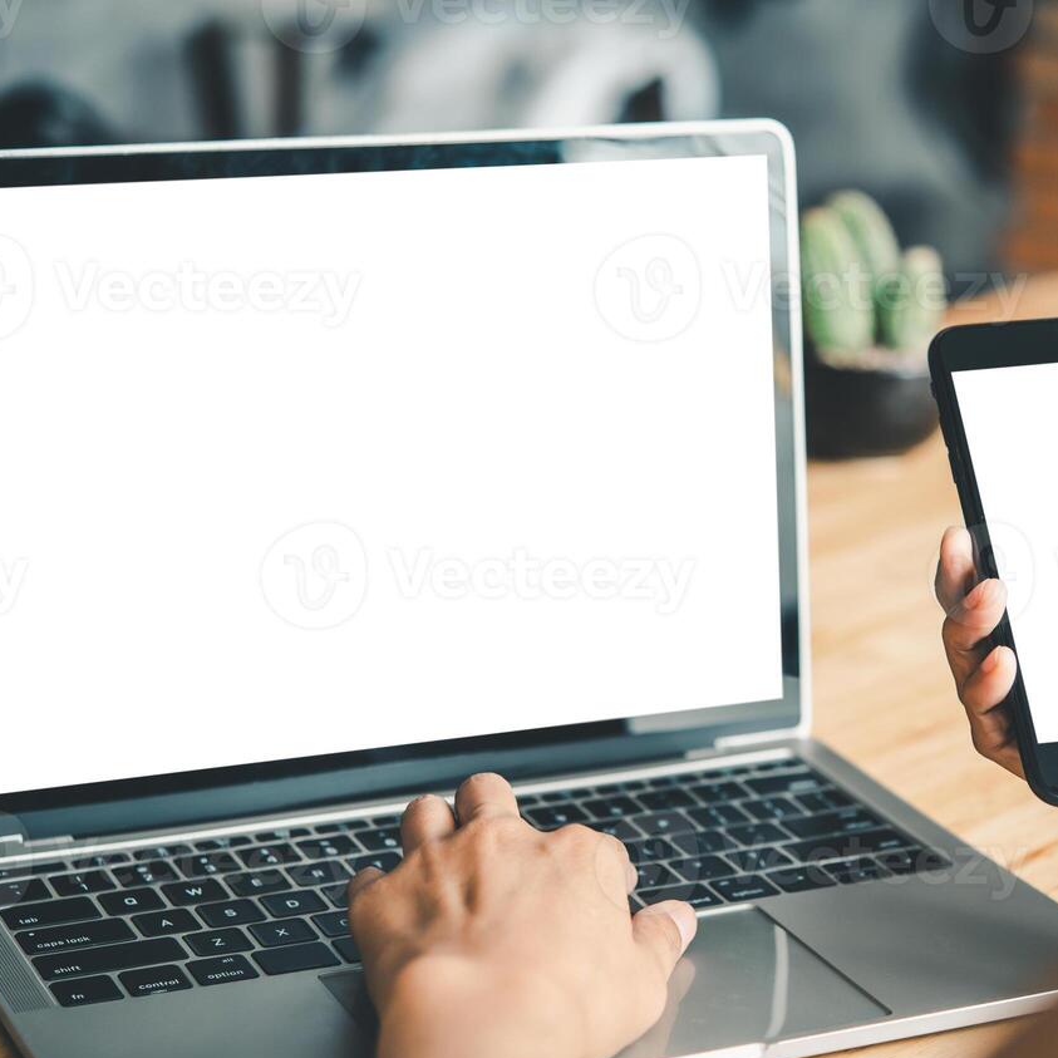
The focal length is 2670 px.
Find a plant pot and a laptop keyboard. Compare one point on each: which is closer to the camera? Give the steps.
Plant pot: pixel (866, 404), depth ≈ 110.6 cm
Laptop keyboard: pixel (315, 871), depth ≈ 75.4 cm
Comparison: 75.4 < 110.6
Closer to the camera: laptop keyboard
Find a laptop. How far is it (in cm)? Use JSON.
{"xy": [369, 600], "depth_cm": 79.8}
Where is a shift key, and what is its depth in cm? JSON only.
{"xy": [109, 958], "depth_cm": 70.8}
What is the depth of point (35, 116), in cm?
142.5
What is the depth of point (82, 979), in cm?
69.8
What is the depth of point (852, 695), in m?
0.91
